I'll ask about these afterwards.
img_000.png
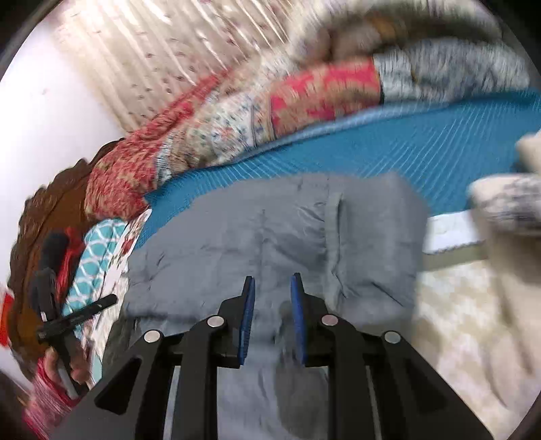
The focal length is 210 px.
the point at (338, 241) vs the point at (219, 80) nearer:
the point at (338, 241)
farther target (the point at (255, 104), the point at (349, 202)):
the point at (255, 104)
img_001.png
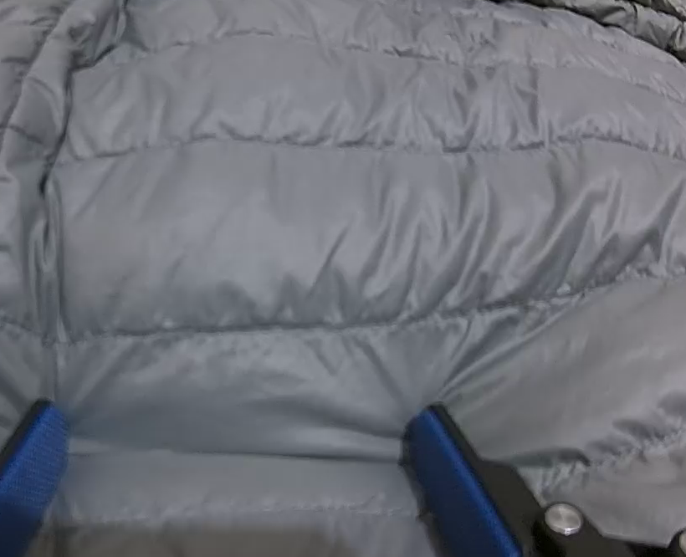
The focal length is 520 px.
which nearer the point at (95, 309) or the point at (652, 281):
the point at (95, 309)
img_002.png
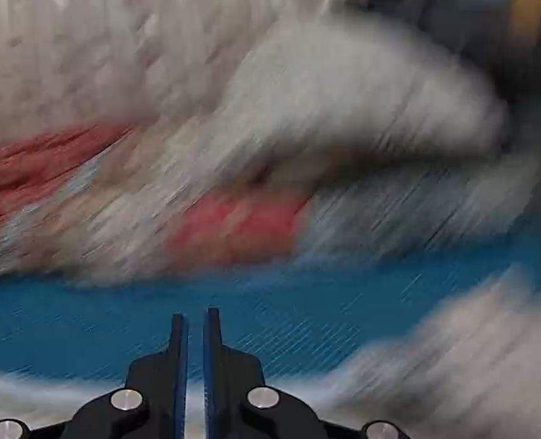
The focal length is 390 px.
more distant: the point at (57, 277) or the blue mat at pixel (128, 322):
the point at (57, 277)
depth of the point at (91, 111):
118.4 centimeters
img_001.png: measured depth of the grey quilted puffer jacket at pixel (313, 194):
11.7 centimeters
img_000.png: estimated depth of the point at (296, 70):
40.1 centimeters
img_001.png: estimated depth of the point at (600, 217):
13.0 centimeters
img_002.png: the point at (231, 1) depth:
108.7 centimeters
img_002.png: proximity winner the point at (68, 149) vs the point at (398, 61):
the point at (398, 61)
